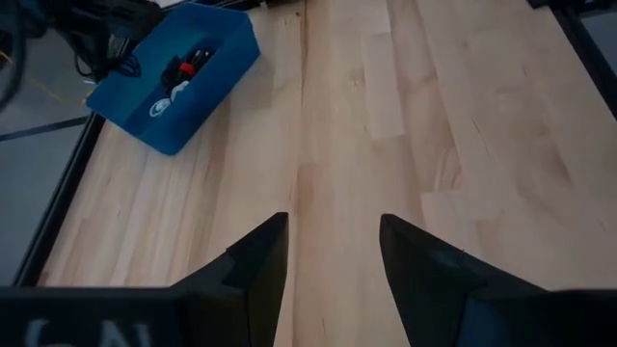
Query: Compute the depth of the bin in camera coordinates.
Result: roughly 0.436 metres
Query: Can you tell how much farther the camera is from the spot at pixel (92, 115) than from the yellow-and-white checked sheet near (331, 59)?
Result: not in the image
Query: Check whether the distance from the camera to the spot at pixel (345, 150) is below 0.7 metres.
Result: yes
